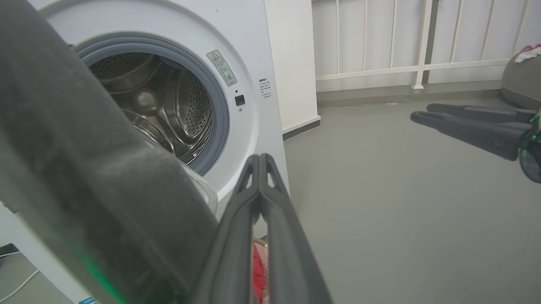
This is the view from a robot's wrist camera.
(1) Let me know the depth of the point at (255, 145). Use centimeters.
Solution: Looks like 55.4 cm.
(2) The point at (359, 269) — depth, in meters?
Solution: 0.575 m or so.
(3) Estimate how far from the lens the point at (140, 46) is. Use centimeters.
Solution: About 37.4 cm from the camera.
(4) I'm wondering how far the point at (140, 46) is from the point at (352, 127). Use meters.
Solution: Approximately 1.272 m.
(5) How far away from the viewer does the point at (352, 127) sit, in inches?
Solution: Looks like 53.8 in.
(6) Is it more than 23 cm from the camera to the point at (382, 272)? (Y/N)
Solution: Y
